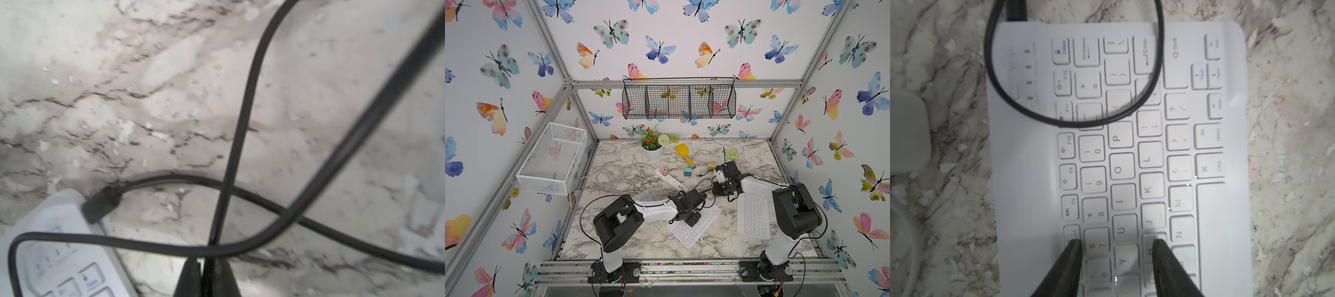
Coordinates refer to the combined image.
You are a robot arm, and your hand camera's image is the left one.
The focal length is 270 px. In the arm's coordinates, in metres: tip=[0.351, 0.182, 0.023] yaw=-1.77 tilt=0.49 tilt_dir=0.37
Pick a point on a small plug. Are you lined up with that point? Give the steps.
Small plug: pixel (100, 203)
Spot straight below the gripper: (210, 254)
Error right in the image: about -0.051 m
Error up in the image: about 0.016 m
Image right, in the arm's axes = (cos(yaw), sin(yaw)) = (cos(-1.77), sin(-1.77)) = (-0.198, -0.980)
Image up, in the arm's axes = (-sin(yaw), cos(yaw)) = (0.980, -0.198)
Move = error right * image right + error up * image up = -0.051 * (-0.198, -0.980) + 0.016 * (0.980, -0.198) = (0.026, 0.047) m
Target = tip + move = (0.351, 0.182) + (0.026, 0.047) = (0.377, 0.229) m
Length of the move = sqrt(0.026^2 + 0.047^2) = 0.054 m
Lined up (within 0.02 m)? 0.054 >= 0.02, so no
